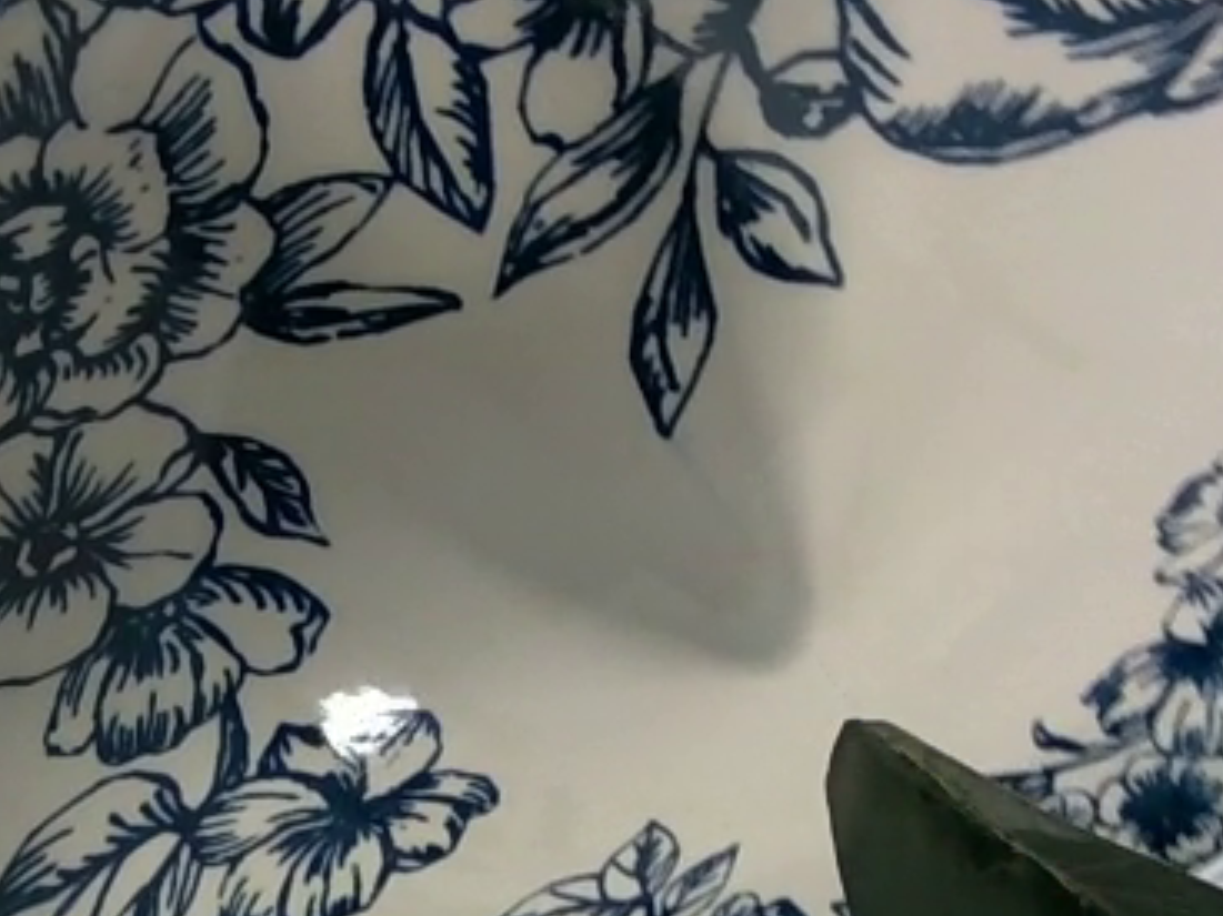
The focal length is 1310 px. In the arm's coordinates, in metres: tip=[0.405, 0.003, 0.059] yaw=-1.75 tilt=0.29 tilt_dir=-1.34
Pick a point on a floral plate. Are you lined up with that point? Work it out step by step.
Floral plate: at (524, 304)
Spot straight below the gripper: (426, 745)
Gap right in the picture ≈ 0.011 m
Gap up in the picture ≈ 0.055 m
Picture right, in the arm's axes = (cos(yaw), sin(yaw)) = (cos(-1.75), sin(-1.75)) = (-0.178, -0.984)
Picture up, in the arm's axes = (-sin(yaw), cos(yaw)) = (0.984, -0.178)
Move = gap right · picture right + gap up · picture up = 0.011 · (-0.178, -0.984) + 0.055 · (0.984, -0.178) = (0.052, -0.021) m
New position = tip + move = (0.405, 0.003) + (0.052, -0.021) = (0.457, -0.018) m
Length of the move = √(0.052² + (-0.021)²) = 0.056 m
Lined up (within 0.02 m)? 0.056 ≥ 0.02, so no
